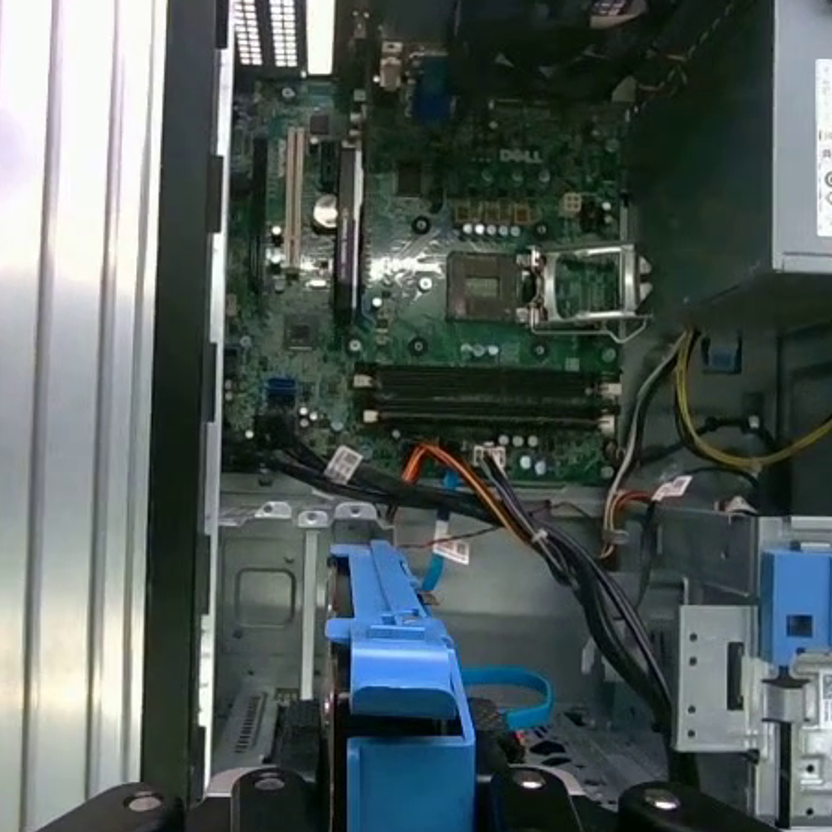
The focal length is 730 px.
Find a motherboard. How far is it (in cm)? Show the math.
Pixel: (436, 272)
Endpoints: (422, 437), (443, 56)
Apparent size = √((443 - 422)² + (437 - 56)²) = 382 px
Real size ≈ 22.0 cm
Depth = focal length × real size / apparent size = 730 × 22.0 / 382 = 42.0 cm
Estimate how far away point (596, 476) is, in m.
0.451
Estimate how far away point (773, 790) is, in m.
0.305
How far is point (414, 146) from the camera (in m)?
0.452
